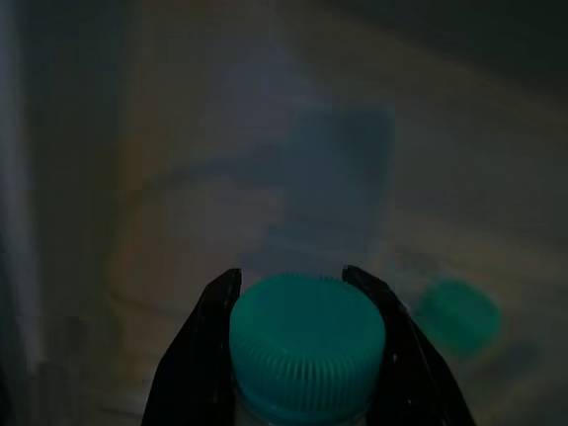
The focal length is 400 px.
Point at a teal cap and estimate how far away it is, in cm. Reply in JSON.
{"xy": [306, 335], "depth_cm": 6.6}
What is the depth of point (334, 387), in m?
0.061
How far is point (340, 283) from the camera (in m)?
0.081
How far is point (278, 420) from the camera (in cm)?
6.6
